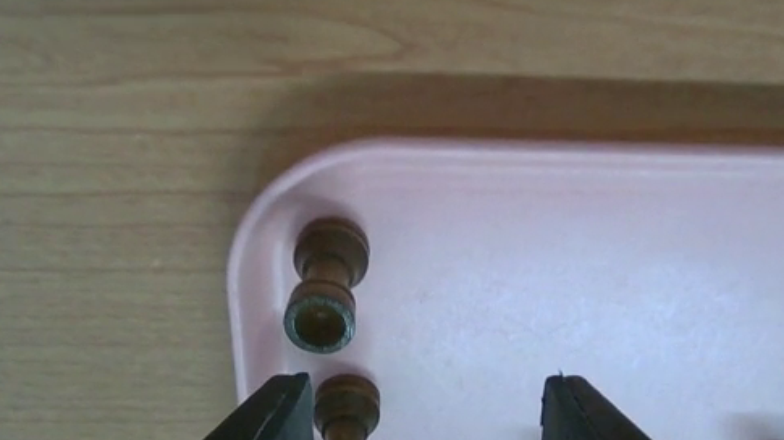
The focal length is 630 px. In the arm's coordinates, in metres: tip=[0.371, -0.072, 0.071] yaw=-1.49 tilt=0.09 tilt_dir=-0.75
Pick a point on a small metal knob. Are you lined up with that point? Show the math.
Small metal knob: at (332, 251)
Spot straight below the gripper: (413, 246)
Offset right in the image ≈ -0.018 m
Offset up in the image ≈ 0.005 m
Image right, in the arm's axes = (cos(yaw), sin(yaw)) = (cos(-1.49), sin(-1.49)) = (0.081, -0.997)
Image up, in the arm's axes = (-sin(yaw), cos(yaw)) = (0.997, 0.081)
Move = offset right * image right + offset up * image up = -0.018 * (0.081, -0.997) + 0.005 * (0.997, 0.081) = (0.004, 0.018) m
Goal = tip + move = (0.371, -0.072) + (0.004, 0.018) = (0.375, -0.054) m
Distance to move = sqrt(0.004^2 + 0.018^2) = 0.018 m
Lined up (within 0.02 m)? 0.018 < 0.02, so yes
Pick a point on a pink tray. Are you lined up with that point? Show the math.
Pink tray: at (749, 296)
Spot straight below the gripper: (413, 246)
Offset right in the image ≈ 0.084 m
Offset up in the image ≈ -0.017 m
Image right, in the arm's axes = (cos(yaw), sin(yaw)) = (cos(-1.49), sin(-1.49)) = (0.081, -0.997)
Image up, in the arm's axes = (-sin(yaw), cos(yaw)) = (0.997, 0.081)
Move = offset right * image right + offset up * image up = 0.084 * (0.081, -0.997) + (-0.017) * (0.997, 0.081) = (-0.010, -0.085) m
Goal = tip + move = (0.371, -0.072) + (-0.010, -0.085) = (0.361, -0.157) m
Distance to move = sqrt((-0.010)^2 + (-0.085)^2) = 0.086 m
Lined up (within 0.02 m)? 0.086 >= 0.02, so no
